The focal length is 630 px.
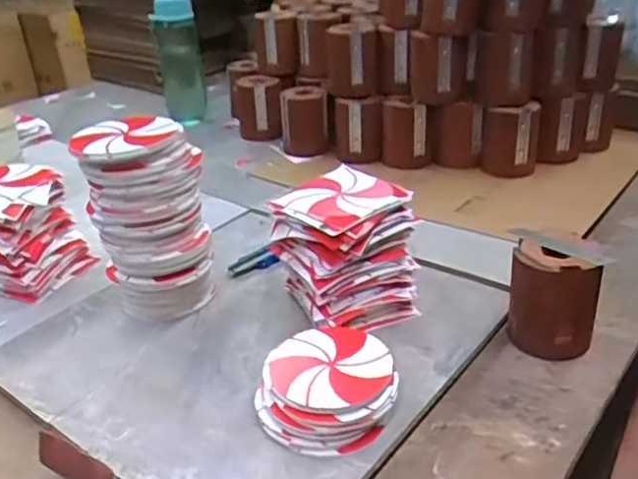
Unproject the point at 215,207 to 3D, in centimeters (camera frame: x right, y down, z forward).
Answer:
(-15.2, -4.8, 93.4)

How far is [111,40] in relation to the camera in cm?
143.2

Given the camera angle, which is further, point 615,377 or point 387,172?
point 387,172

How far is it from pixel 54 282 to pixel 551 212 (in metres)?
0.73

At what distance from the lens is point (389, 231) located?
61.2cm

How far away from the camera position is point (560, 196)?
39.65 inches

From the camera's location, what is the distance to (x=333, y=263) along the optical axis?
58.8 cm

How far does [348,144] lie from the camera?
3.351 feet

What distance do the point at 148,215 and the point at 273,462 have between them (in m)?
0.25

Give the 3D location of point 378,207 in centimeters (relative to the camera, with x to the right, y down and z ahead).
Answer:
(5.7, -3.1, 60.3)

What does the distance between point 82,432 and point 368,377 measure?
0.25 metres

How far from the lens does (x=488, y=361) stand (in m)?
0.60

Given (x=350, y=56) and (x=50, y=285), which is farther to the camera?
(x=350, y=56)

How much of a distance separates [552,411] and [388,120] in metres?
0.55

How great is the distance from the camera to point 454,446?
0.52m

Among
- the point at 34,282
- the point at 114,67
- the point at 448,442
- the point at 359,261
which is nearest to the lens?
the point at 448,442

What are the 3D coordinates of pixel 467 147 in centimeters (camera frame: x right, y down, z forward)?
(21.7, -13.5, 92.5)

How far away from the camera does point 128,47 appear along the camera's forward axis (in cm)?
140.4

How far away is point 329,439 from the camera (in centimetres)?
48.8

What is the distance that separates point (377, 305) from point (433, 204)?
1.534 feet

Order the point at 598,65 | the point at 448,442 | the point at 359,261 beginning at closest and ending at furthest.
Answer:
1. the point at 448,442
2. the point at 359,261
3. the point at 598,65

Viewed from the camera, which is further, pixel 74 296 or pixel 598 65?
pixel 598 65

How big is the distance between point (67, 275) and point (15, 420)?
0.699 ft
